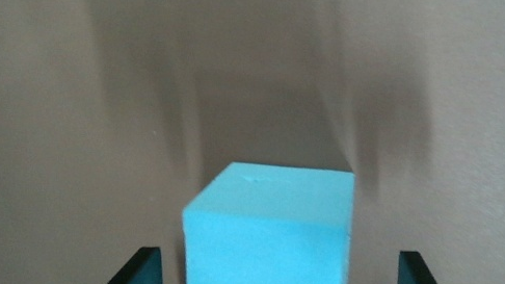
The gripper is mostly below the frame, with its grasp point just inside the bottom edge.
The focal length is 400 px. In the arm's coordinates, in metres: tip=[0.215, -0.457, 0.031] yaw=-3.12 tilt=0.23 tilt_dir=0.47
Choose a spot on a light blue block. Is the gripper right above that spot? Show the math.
Light blue block: at (267, 276)
Where the gripper would land: (281, 271)
Gap right in the picture ≈ 0.001 m
Gap up in the picture ≈ 0.011 m
Picture right, in the arm's axes = (cos(yaw), sin(yaw)) = (cos(-3.12), sin(-3.12)) = (-1.000, -0.022)
Picture up, in the arm's axes = (-sin(yaw), cos(yaw)) = (0.022, -1.000)
Move = gap right × picture right + gap up × picture up = 0.001 × (-1.000, -0.022) + 0.011 × (0.022, -1.000) = (-0.001, -0.011) m
New position = tip + move = (0.215, -0.457) + (-0.001, -0.011) = (0.214, -0.468) m
Distance to move = √((-0.001)² + (-0.011)²) = 0.011 m
Lined up (within 0.02 m)? 0.011 < 0.02, so yes
